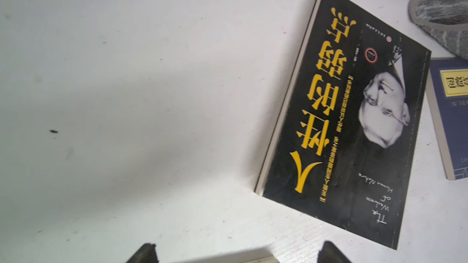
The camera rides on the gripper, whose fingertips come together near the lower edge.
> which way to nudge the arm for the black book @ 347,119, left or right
Right.
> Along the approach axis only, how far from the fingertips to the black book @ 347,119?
Approximately 0.133 m.
